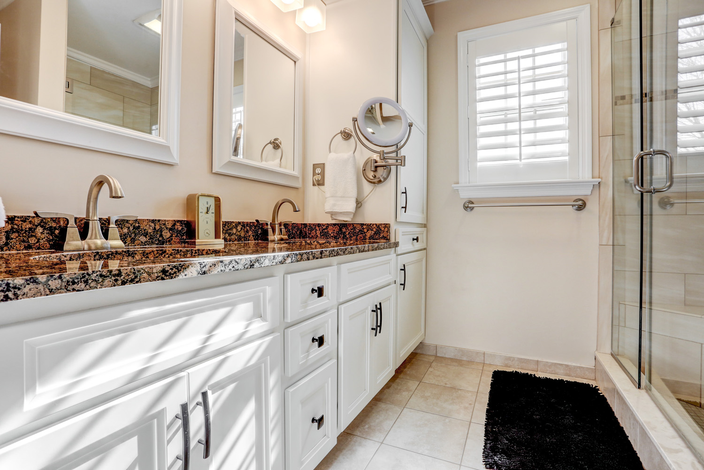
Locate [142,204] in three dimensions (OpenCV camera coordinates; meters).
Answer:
(-0.74, -0.11, 1.26)

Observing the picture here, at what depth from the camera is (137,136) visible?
1215 millimetres

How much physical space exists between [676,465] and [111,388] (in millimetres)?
1527

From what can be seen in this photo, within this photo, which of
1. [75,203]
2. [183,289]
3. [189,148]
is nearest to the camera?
[183,289]

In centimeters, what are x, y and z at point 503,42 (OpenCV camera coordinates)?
(98, -124, 231)

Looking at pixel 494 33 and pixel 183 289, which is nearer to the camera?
pixel 183 289

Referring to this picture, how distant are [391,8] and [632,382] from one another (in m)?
2.18

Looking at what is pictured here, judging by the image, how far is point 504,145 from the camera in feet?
7.48

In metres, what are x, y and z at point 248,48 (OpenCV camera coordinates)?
(-0.49, -0.88, 1.70)

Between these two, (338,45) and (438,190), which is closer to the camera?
(338,45)

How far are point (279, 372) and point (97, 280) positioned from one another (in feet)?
1.81

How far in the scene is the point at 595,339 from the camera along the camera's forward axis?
2.14 m

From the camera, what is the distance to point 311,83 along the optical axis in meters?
2.11

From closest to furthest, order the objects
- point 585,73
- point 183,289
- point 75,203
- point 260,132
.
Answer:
1. point 183,289
2. point 75,203
3. point 260,132
4. point 585,73

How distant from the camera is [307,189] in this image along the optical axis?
6.97ft

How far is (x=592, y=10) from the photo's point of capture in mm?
2127

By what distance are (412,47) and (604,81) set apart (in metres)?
1.12

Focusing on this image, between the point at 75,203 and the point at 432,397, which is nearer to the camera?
the point at 75,203

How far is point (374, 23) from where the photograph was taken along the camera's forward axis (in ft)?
6.36

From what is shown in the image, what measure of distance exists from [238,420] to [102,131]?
3.15 feet

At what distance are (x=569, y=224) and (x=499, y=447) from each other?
138 centimetres

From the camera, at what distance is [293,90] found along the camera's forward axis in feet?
6.60

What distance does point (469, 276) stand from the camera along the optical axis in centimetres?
243
